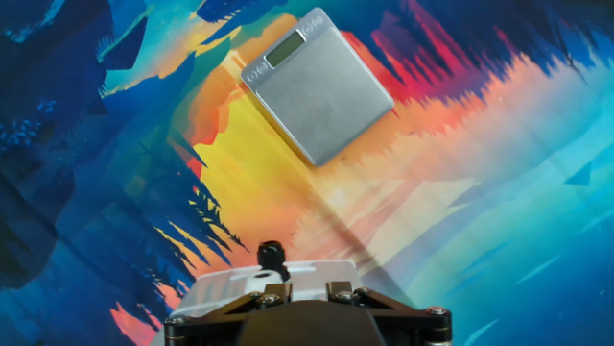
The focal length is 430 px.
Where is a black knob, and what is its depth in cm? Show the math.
Pixel: (271, 254)
Edge pixels: (259, 264), (284, 259)
Size in pixels = √((284 - 259)² + (264 - 259)²) = 25 px
Actual size ≈ 2.3 cm
Distance = focal length · actual size / size in pixels = 430 · 2.3 / 25 = 39.6 cm
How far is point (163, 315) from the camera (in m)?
0.48
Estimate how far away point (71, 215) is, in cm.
46.7
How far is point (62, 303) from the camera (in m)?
0.48
